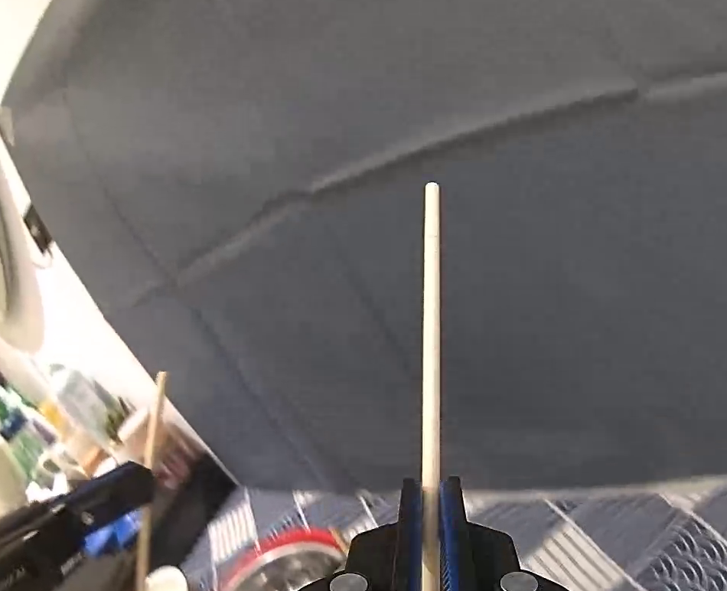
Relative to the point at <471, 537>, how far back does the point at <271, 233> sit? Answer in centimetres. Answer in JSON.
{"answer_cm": 24.5}
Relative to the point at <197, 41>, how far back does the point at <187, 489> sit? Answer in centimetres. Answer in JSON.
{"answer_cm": 29.5}
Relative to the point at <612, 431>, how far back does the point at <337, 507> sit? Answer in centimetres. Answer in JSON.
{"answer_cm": 18.8}
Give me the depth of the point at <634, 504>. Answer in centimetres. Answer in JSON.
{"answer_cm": 31.3}
